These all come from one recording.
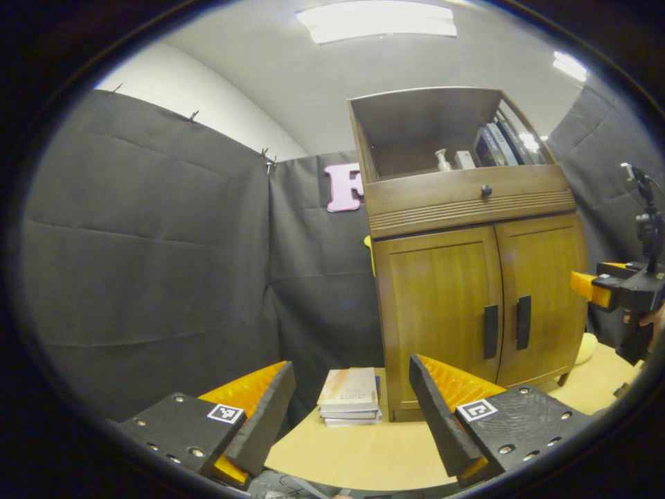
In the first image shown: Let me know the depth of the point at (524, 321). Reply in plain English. The point at (524, 321) appears at a camera distance of 25.8 cm.
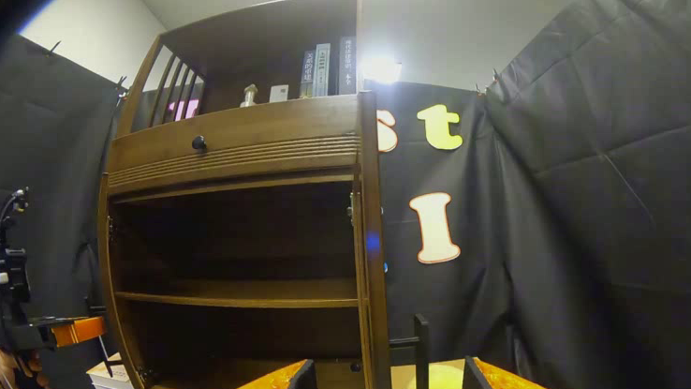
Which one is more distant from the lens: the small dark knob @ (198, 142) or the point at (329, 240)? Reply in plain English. Of the small dark knob @ (198, 142) and the point at (329, 240), the one with the larger depth is the point at (329, 240).
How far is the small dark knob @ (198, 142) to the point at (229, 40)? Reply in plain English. distance from the small dark knob @ (198, 142) to the point at (229, 40) is roughly 50.2 cm
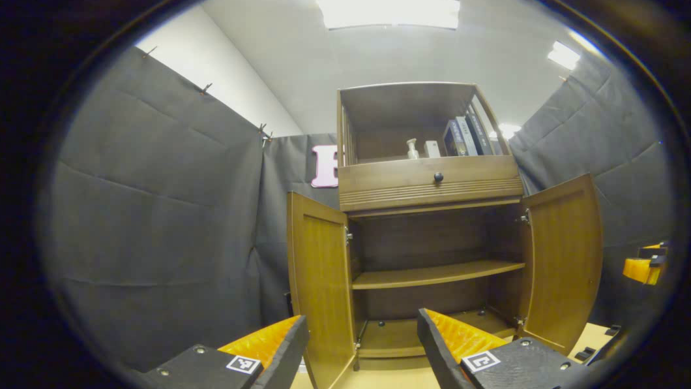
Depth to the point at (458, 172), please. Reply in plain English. Judging by eye, the point at (458, 172) is 7.2 cm from the camera.
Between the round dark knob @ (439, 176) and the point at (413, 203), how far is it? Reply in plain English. The distance of the point at (413, 203) from the round dark knob @ (439, 176) is about 1.5 cm.
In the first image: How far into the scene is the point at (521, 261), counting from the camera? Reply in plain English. Along the camera's viewing axis, the point at (521, 261) is 28.4 cm out.
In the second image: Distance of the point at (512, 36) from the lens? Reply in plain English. The range from the camera to the point at (512, 36) is 122.3 cm.
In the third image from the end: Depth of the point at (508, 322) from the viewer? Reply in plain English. Seen from the camera, the point at (508, 322) lies at a depth of 28.0 cm.
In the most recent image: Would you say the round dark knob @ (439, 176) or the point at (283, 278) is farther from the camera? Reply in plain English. Of the round dark knob @ (439, 176) and the point at (283, 278), the more remote from the camera is the point at (283, 278).
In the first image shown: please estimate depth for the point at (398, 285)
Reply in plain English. The distance between the camera and the point at (398, 285) comes out to 36.2 cm.
